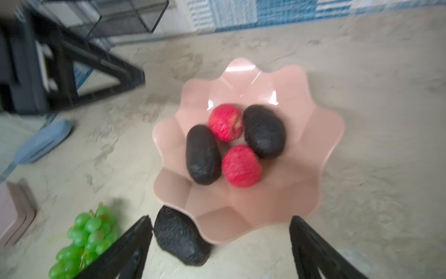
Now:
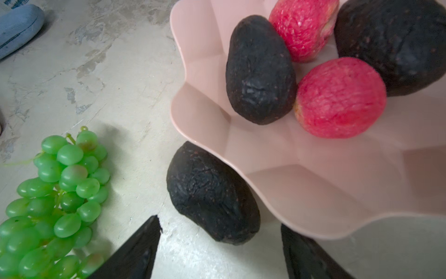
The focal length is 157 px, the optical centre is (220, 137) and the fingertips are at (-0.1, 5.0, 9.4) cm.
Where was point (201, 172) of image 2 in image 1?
[172, 221]
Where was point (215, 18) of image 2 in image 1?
[179, 125]
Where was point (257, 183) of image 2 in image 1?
[201, 222]
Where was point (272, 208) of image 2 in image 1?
[202, 233]
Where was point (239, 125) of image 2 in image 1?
[196, 187]
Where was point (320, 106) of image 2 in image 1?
[228, 173]
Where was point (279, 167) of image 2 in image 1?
[217, 209]
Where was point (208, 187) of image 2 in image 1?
[176, 229]
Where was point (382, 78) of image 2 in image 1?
[255, 155]
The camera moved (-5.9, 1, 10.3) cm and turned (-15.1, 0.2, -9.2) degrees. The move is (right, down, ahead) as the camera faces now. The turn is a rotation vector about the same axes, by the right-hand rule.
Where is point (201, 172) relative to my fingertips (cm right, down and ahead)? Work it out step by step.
In image 1: (172, 221)
Lens distortion: small
Corrected for the turn = (172, 221) rotated by (15.1, -0.2, 9.2) degrees = (167, 166)
Disparity in x = 167 - 201 = -34 px
Pixels from centre = 167 - 220 = -53 px
Depth = (focal length * move right - pixels from centre * move ahead) / disparity = (157 * (-5.9) - (-53) * 10.3) / (-34) = (-926.3 - (-545.9)) / (-34) = -380.4 / (-34) = 11.2 cm
Right of the camera ~ -1.3 cm
Down from the camera ~ 2.3 cm
Offset = (right, down, depth) - fingertips = (-1.3, 2.3, 11.2) - (-0.1, 5.0, 9.4) = (-1.2, -2.7, 1.8) cm
Would closing now pinch that exact spot? no
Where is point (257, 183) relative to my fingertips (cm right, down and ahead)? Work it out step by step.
In image 1: (201, 222)
Lens distortion: small
Corrected for the turn = (201, 222) rotated by (15.1, -0.2, 9.2) degrees = (193, 171)
Disparity in x = 193 - 257 = -64 px
Pixels from centre = 193 - 220 = -27 px
Depth = (focal length * move right - pixels from centre * move ahead) / disparity = (157 * (-5.9) - (-27) * 10.3) / (-64) = (-926.3 - (-278.1)) / (-64) = -648.2 / (-64) = 10.1 cm
Right of the camera ~ 2.4 cm
Down from the camera ~ 2.8 cm
Offset = (right, down, depth) - fingertips = (2.4, 2.8, 10.1) - (-0.1, 5.0, 9.4) = (2.5, -2.2, 0.7) cm
Would closing now pinch that exact spot? no
